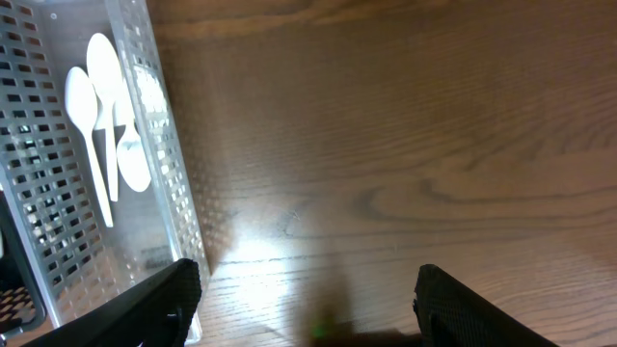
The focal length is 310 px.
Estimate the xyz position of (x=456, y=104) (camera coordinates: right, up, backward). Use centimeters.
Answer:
(16.4, 7.4, -34.0)

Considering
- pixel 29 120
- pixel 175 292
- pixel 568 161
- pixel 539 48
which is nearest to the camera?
pixel 175 292

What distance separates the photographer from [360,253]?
1.208 ft

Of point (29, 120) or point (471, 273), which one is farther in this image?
point (471, 273)

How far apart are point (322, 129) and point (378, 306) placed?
22.8 cm

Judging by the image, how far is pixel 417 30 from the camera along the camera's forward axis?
32.3 centimetres

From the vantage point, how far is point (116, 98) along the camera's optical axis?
314 millimetres

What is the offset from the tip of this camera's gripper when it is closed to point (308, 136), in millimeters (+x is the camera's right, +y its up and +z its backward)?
(4, 73, -245)

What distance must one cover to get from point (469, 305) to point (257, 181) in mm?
291

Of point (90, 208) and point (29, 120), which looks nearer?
point (29, 120)

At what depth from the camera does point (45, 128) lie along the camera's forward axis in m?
0.291

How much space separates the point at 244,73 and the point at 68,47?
174mm

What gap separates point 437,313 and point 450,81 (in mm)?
308

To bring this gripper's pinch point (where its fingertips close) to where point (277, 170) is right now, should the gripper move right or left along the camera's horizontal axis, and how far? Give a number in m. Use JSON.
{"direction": "left", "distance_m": 0.031}

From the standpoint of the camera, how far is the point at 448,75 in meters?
0.333

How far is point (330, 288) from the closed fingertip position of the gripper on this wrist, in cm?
30.1

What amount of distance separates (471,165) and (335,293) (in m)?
0.218

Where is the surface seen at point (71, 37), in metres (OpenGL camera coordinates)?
(-0.231, 0.133, -0.306)

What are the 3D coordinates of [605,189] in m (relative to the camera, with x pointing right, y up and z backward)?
(0.354, -0.021, -0.365)

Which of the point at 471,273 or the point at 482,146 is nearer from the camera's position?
the point at 482,146

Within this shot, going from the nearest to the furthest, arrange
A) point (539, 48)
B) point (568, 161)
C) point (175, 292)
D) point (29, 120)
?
point (175, 292), point (29, 120), point (539, 48), point (568, 161)

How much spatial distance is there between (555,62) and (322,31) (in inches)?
10.05

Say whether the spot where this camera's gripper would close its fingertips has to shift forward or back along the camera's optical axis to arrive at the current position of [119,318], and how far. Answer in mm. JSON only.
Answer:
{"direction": "back", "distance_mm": 33}

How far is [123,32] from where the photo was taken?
0.237 m

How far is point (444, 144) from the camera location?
34.7 centimetres

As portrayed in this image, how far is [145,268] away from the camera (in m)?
0.358

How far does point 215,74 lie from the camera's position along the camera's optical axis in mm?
323
